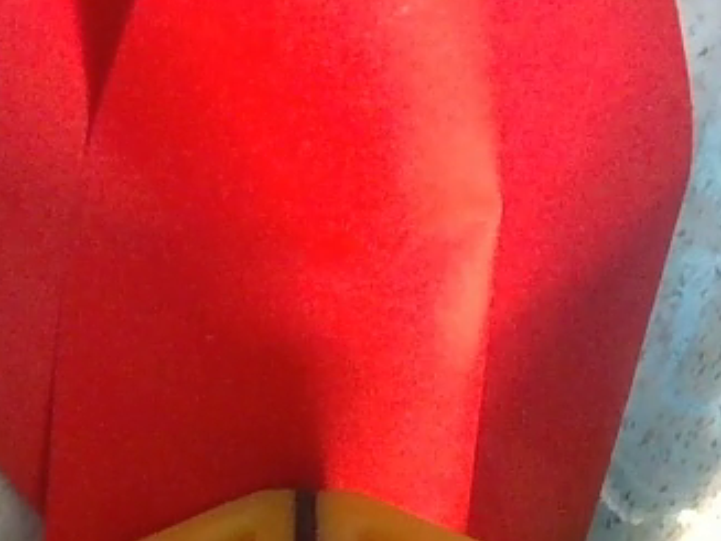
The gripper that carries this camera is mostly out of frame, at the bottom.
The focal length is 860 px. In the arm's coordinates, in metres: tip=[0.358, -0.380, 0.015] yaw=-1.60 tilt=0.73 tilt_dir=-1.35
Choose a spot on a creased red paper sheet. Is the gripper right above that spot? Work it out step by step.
Creased red paper sheet: at (197, 51)
Going straight down, the gripper lands at: (290, 522)
Gap right in the image ≈ -0.012 m
Gap up in the image ≈ 0.053 m
Image right, in the arm's axes = (cos(yaw), sin(yaw)) = (cos(-1.60), sin(-1.60)) = (-0.029, -1.000)
Image up, in the arm's axes = (-sin(yaw), cos(yaw)) = (1.000, -0.029)
Move = gap right × image right + gap up × image up = -0.012 × (-0.029, -1.000) + 0.053 × (1.000, -0.029) = (0.053, 0.010) m
New position = tip + move = (0.358, -0.380) + (0.053, 0.010) = (0.411, -0.370) m
Distance to move = √(0.053² + 0.010²) = 0.054 m
Lined up (within 0.02 m)? 0.054 ≥ 0.02, so no
